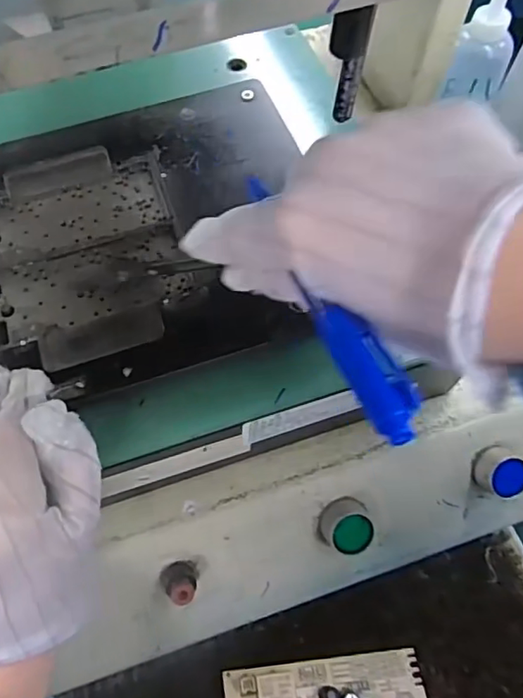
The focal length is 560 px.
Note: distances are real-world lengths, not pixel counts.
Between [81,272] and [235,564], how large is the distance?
0.188 metres

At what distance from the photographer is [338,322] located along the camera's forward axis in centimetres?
17.6

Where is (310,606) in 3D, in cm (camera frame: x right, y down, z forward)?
(2.6, 15.3, 35.3)

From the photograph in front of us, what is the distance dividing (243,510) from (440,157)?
22.8 cm

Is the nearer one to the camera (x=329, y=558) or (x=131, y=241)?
(x=131, y=241)

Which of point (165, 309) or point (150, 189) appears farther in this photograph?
point (150, 189)

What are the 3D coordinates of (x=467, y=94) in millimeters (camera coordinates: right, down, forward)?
(183, -232, 519)

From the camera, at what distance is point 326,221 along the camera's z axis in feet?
0.542

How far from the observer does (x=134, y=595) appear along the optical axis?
319 mm

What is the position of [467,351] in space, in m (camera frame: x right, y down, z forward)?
(0.055, 0.000, 0.162)

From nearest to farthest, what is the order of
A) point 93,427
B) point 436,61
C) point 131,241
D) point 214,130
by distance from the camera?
point 93,427 < point 131,241 < point 214,130 < point 436,61

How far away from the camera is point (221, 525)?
32.8cm

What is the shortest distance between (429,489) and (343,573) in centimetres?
7.3

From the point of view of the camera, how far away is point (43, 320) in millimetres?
274

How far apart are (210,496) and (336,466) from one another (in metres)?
0.076

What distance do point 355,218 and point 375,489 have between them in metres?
0.225

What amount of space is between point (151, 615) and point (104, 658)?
3.4 cm

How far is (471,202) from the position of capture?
0.157m

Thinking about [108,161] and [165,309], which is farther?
[108,161]

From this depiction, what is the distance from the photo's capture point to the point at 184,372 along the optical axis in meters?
0.269

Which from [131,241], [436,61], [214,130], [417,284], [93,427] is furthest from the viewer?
[436,61]

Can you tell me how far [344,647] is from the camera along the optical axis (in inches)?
13.55

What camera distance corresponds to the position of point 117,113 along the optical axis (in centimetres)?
33.2
